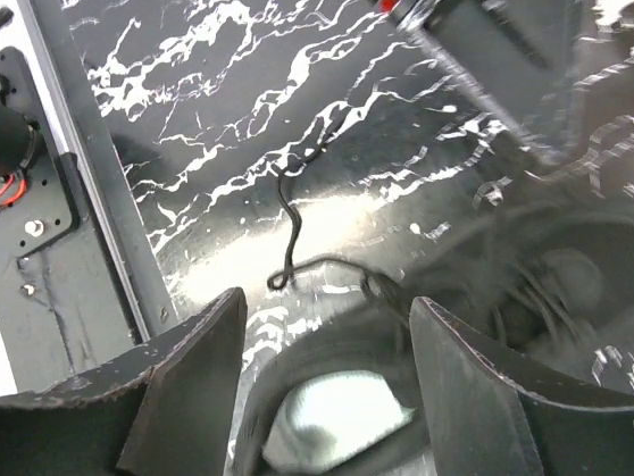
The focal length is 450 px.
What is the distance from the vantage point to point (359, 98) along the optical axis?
0.339 metres

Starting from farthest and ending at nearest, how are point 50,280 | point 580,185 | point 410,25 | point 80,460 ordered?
point 50,280
point 580,185
point 410,25
point 80,460

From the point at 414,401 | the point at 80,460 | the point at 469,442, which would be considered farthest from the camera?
the point at 414,401

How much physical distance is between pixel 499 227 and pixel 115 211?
12.13 inches

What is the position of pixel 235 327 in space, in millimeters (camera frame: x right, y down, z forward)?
(-25, 28, 139)

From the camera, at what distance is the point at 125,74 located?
40.0cm

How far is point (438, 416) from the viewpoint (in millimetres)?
108

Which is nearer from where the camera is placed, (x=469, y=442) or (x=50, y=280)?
(x=469, y=442)

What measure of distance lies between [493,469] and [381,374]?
0.443ft

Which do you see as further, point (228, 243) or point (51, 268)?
point (51, 268)

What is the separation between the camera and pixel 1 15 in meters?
0.447

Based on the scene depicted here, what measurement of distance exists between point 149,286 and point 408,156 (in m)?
0.231

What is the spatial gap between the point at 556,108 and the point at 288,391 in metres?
0.176

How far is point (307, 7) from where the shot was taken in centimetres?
36.1

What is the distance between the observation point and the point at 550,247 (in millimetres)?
228

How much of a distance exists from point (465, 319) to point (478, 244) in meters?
0.057

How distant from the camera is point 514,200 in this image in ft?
0.983

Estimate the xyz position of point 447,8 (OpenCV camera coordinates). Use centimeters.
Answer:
(4.1, -7.2, 13.8)

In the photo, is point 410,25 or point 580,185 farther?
point 580,185

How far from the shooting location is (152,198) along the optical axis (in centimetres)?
37.6

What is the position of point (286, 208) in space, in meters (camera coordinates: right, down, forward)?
(-0.023, -0.022, 0.341)

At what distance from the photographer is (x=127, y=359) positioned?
9.1 cm

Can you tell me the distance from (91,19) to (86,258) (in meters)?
0.224
